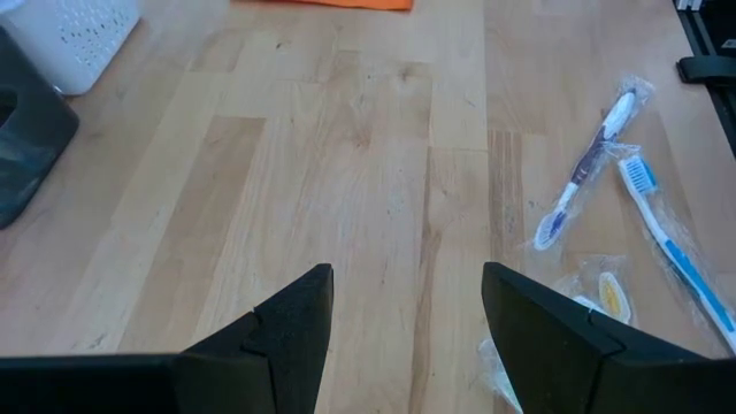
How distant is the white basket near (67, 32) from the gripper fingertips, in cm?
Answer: Approx. 36.8 centimeters.
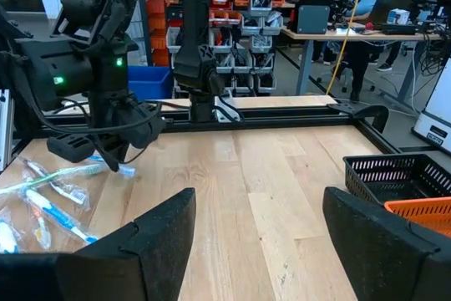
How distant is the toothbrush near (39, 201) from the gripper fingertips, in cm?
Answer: Approx. 42.1 centimeters.
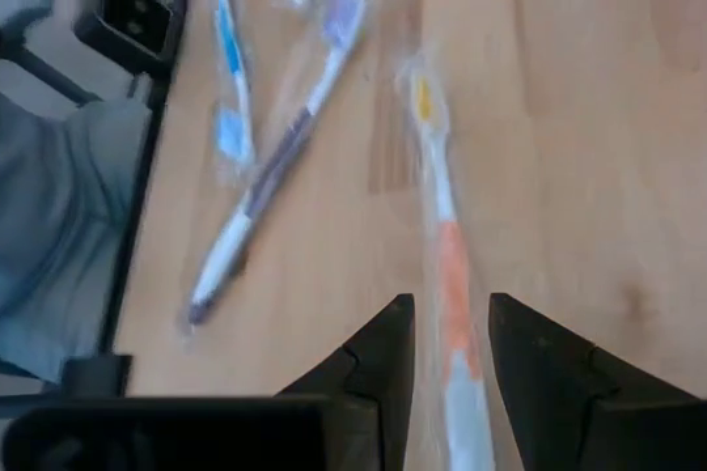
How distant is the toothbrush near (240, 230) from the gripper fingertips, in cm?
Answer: Approx. 13.8 centimeters.
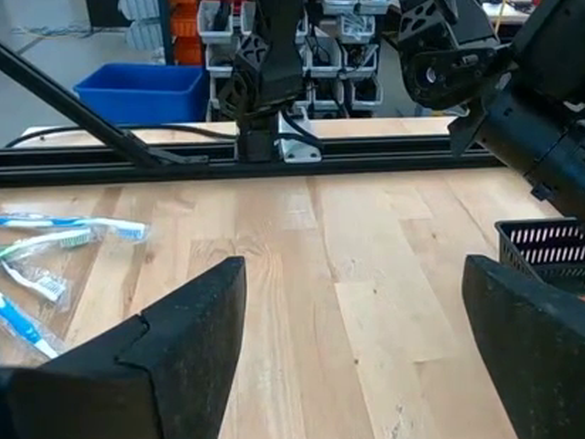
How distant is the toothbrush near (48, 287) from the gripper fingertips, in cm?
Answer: Approx. 41.3 centimeters.
